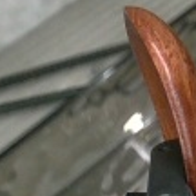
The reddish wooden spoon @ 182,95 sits 8.5cm from the camera.
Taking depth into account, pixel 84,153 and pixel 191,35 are 7.0cm apart.
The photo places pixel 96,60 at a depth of 27.3cm.
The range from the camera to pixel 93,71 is 26.7cm.
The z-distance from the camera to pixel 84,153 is 17.0cm.
